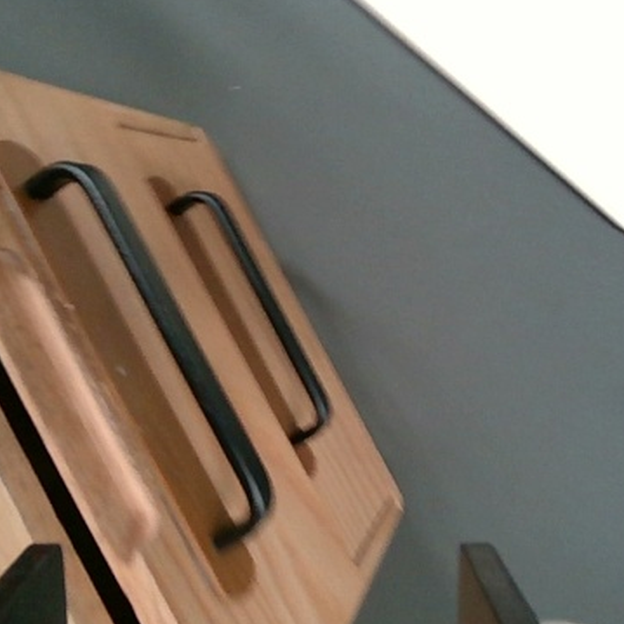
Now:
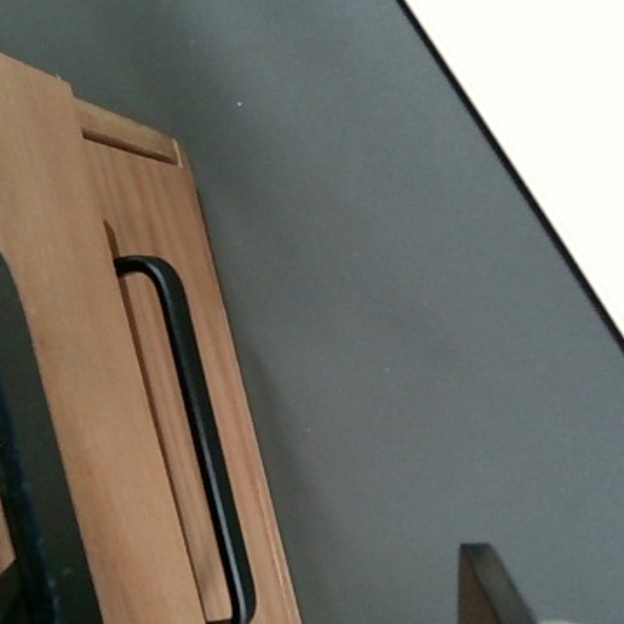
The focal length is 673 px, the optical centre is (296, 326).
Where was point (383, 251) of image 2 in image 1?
[364, 159]
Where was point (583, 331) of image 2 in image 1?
[525, 173]
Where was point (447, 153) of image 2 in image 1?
[391, 73]
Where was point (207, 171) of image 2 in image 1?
[222, 141]
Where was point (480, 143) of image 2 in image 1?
[412, 58]
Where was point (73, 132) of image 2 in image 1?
[129, 120]
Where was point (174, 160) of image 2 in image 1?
[200, 140]
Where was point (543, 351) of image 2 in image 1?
[501, 197]
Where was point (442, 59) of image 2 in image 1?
[368, 7]
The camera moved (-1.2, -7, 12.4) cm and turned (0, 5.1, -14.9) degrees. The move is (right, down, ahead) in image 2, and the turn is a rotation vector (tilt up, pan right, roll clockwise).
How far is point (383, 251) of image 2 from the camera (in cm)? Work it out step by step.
In image 1: (364, 159)
Lens distortion: small
Corrected for the turn = (364, 159) rotated by (0, -5.1, 14.9) degrees = (345, 176)
Shift in y = 176 - 251 = -75 px
Pixels from centre = 176 - 326 = -150 px
Depth = (focal length * move down - pixels from centre * move ahead) / shift = (673 * (-7) - (-150) * 12.4) / (-75) = (-4711 - (-1860)) / (-75) = -2851 / (-75) = 38.0 cm
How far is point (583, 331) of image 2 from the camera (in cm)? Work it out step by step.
In image 1: (525, 173)
Lens distortion: small
Corrected for the turn = (525, 173) rotated by (0, -5.1, 14.9) degrees = (491, 232)
Shift in y = 232 - 331 = -99 px
Pixels from centre = 232 - 326 = -94 px
Depth = (focal length * move down - pixels from centre * move ahead) / shift = (673 * (-7) - (-94) * 12.4) / (-99) = (-4711 - (-1165.6)) / (-99) = -3545.4 / (-99) = 35.8 cm
